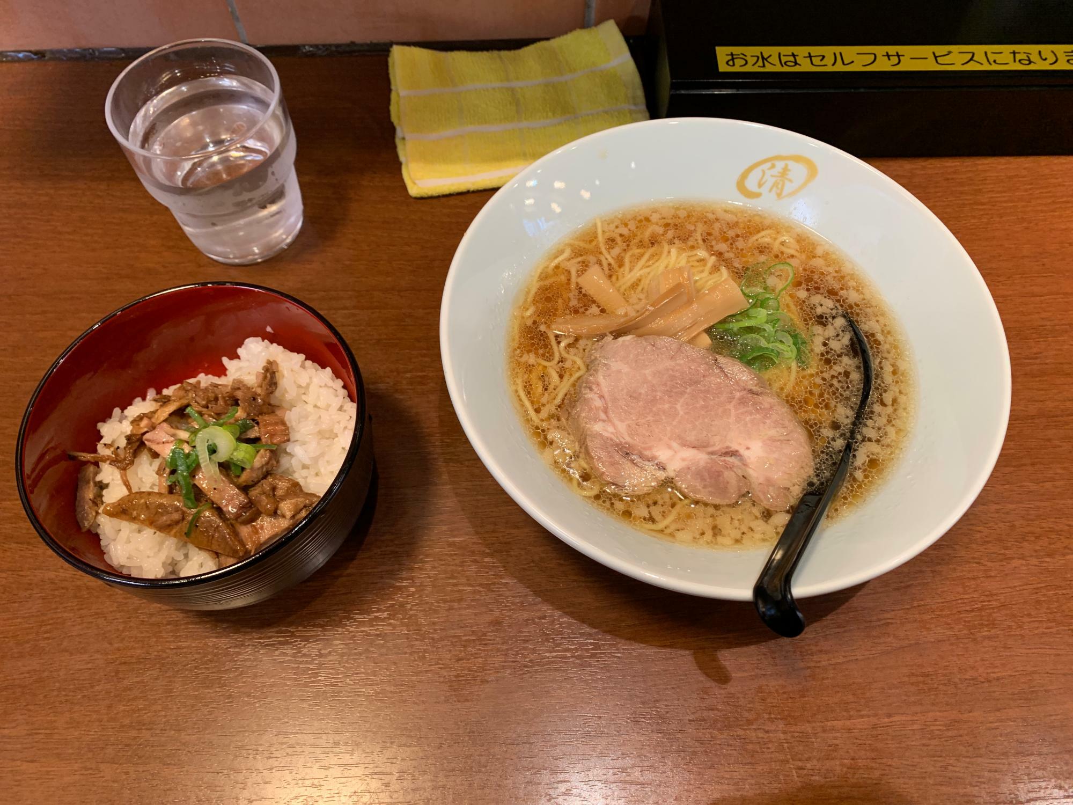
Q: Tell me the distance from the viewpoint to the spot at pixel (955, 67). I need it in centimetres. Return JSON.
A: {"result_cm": 37.9}
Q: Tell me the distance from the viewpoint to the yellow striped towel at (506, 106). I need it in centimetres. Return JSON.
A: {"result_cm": 41.5}
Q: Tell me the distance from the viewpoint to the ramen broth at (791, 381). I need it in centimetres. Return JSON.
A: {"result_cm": 34.5}
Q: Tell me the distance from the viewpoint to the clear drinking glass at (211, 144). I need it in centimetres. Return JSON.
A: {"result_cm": 37.6}
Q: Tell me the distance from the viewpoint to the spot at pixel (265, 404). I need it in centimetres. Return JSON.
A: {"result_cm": 31.0}
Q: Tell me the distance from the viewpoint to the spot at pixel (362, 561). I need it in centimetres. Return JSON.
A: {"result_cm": 30.8}
